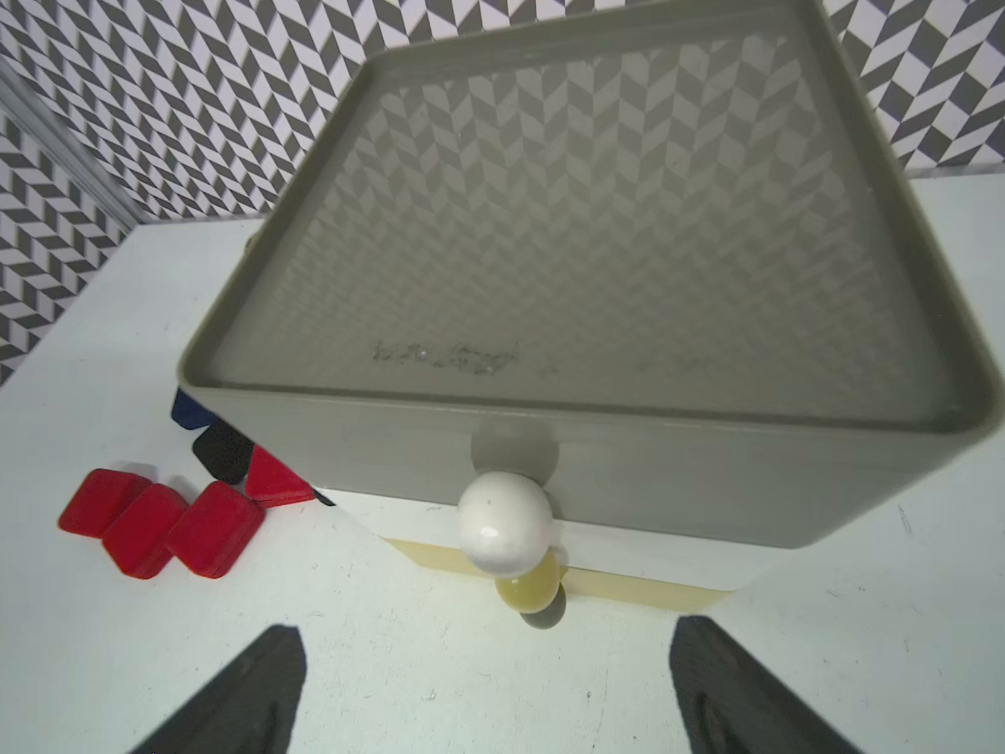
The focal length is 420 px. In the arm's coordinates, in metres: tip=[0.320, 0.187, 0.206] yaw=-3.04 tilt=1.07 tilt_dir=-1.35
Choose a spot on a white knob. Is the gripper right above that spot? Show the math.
White knob: at (506, 523)
Going straight down, the gripper lands at: (537, 676)
Offset right in the image ~ 0.005 m (measured parallel to the ground, though from here the point appears left of the landing spot)
Offset up in the image ~ 0.027 m
Image right, in the arm's axes = (cos(yaw), sin(yaw)) = (cos(-3.04), sin(-3.04)) = (-0.995, -0.101)
Image up, in the arm's axes = (-sin(yaw), cos(yaw)) = (0.101, -0.995)
Move = offset right * image right + offset up * image up = 0.005 * (-0.995, -0.101) + 0.027 * (0.101, -0.995) = (-0.002, -0.027) m
Target = tip + move = (0.320, 0.187) + (-0.002, -0.027) = (0.318, 0.160) m
Distance to move = sqrt((-0.002)**2 + (-0.027)**2) = 0.027 m
Lined up (within 0.02 m)? 0.027 >= 0.02, so no
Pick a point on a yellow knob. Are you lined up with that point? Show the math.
Yellow knob: at (528, 589)
Going straight down, the gripper lands at: (537, 676)
Offset right in the image ~ 0.005 m (measured parallel to the ground, though from here the point appears left of the landing spot)
Offset up in the image ~ 0.026 m
Image right, in the arm's axes = (cos(yaw), sin(yaw)) = (cos(-3.04), sin(-3.04)) = (-0.995, -0.101)
Image up, in the arm's axes = (-sin(yaw), cos(yaw)) = (0.101, -0.995)
Move = offset right * image right + offset up * image up = 0.005 * (-0.995, -0.101) + 0.026 * (0.101, -0.995) = (-0.002, -0.026) m
Target = tip + move = (0.320, 0.187) + (-0.002, -0.026) = (0.318, 0.161) m
Distance to move = sqrt((-0.002)**2 + (-0.026)**2) = 0.026 m
Lined up (within 0.02 m)? 0.026 >= 0.02, so no
